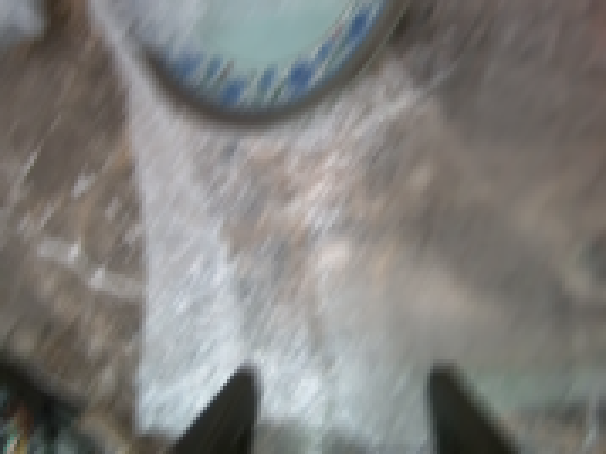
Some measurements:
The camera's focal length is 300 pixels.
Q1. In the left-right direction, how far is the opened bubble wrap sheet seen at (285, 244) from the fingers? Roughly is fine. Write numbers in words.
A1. three centimetres left

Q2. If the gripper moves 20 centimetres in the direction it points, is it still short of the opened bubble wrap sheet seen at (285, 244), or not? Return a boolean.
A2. false

